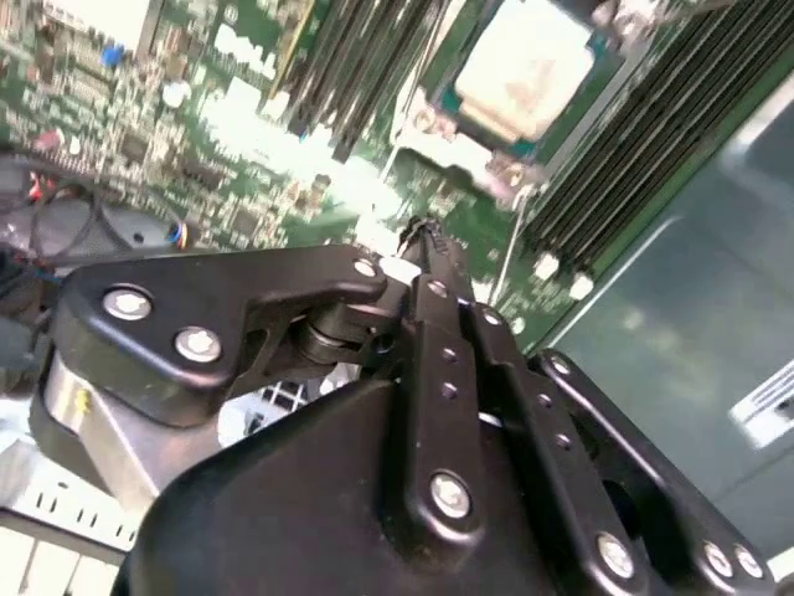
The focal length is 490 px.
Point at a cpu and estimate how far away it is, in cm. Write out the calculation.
Pixel: (527, 63)
Opposite edges: (479, 39), (569, 100)
Size in the image = √((569 - 479)² + (100 - 39)²) = 109 px
Physical size ≈ 4.4 cm
Depth = focal length × physical size / size in the image = 490 × 4.4 / 109 = 19.8 cm
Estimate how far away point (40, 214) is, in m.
0.233
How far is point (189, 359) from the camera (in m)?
0.069
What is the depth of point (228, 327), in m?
0.079
